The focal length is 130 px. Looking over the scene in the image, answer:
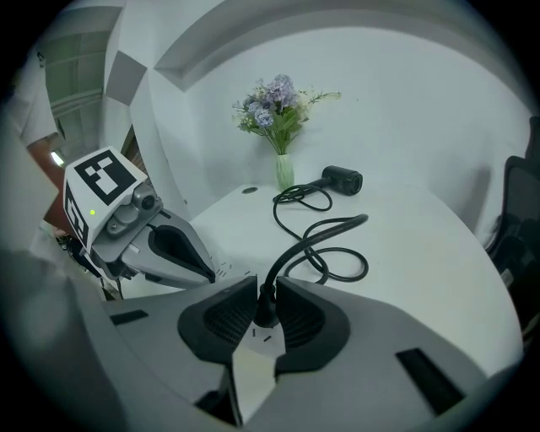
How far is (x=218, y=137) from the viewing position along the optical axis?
537 millimetres

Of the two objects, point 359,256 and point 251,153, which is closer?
point 359,256

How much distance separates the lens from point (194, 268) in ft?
0.420

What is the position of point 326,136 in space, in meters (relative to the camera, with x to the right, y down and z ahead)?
(0.194, -0.270, 0.379)

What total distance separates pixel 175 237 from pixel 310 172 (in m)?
0.468

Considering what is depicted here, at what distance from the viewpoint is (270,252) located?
220 millimetres

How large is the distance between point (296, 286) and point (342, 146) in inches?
18.41

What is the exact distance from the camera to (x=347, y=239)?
0.212m

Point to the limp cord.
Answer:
(317, 239)

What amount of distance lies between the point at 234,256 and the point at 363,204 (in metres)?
0.340

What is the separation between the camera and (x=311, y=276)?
0.166 metres

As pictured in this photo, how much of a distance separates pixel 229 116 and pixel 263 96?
12.86 inches

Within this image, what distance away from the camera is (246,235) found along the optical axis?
27.3 centimetres

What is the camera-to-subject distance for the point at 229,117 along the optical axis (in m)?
0.466

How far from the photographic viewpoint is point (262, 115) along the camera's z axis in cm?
24.3

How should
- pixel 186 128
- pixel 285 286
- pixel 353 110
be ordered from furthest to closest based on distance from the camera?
pixel 186 128 → pixel 353 110 → pixel 285 286

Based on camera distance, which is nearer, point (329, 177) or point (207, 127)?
point (329, 177)

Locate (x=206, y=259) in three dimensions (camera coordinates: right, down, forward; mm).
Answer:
(-80, 56, 145)
